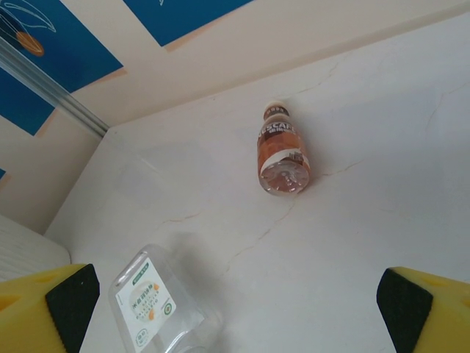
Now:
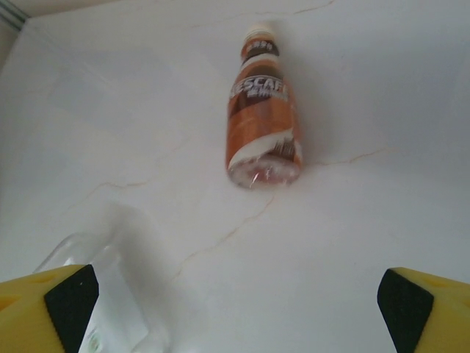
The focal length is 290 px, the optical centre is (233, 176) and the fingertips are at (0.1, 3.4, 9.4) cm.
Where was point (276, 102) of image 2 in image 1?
[288, 134]
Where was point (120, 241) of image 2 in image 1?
[180, 257]
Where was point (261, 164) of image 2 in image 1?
[281, 169]
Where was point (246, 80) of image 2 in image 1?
[267, 126]
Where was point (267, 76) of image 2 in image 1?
[281, 122]
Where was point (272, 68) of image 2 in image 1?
[283, 119]
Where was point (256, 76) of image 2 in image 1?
[273, 122]
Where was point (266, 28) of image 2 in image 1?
[279, 101]
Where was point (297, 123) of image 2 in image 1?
[303, 147]
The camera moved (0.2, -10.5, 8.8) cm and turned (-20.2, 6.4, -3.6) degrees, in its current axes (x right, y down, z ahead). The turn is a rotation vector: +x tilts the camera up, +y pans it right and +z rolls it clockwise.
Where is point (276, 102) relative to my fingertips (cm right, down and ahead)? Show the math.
In image 1: (288, 134)
Lens distortion: small
With the camera's turn undone = (288, 134) rotated by (20.2, -6.4, 3.6) degrees = (266, 24)
Disparity in y = 24 - 102 = -78 px
Pixels from centre = 24 - 176 = -152 px
Depth = (focal length · move down - pixels from centre · move ahead) / disparity = (290 · (-10.5) - (-152) · 8.8) / (-78) = (-3045 - (-1337.6)) / (-78) = -1707.4 / (-78) = 21.9 cm
Right of the camera = (x - centre x) · depth / focal length = (276 - 233) · 21.9 / 290 = 3.2 cm
Down from the camera = (y - centre y) · depth / focal length = (102 - 176) · 21.9 / 290 = -5.6 cm
From the fingertips = (right, down, depth) - fingertips = (3.2, -5.6, 21.9) - (0.1, 3.4, 9.4) = (3.1, -9.0, 12.5) cm
Between the fingers? no
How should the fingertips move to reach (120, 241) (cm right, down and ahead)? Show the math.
In image 1: (180, 257)
Lens distortion: small
With the camera's turn undone = (180, 257) rotated by (20.2, -6.4, 3.6) degrees = (146, 149)
Disparity in y = 149 - 241 = -92 px
Pixels from centre = 149 - 176 = -27 px
Depth = (focal length · move down - pixels from centre · move ahead) / disparity = (290 · (-10.5) - (-27) · 8.8) / (-92) = (-3045 - (-237.6)) / (-92) = -2807.4 / (-92) = 30.5 cm
Right of the camera ≈ -12.0 cm
Down from the camera ≈ 6.9 cm
From the fingertips = (right, down, depth) - fingertips = (-12.0, 6.9, 30.5) - (0.1, 3.4, 9.4) = (-12.1, 3.5, 21.1) cm
Between the fingers? no
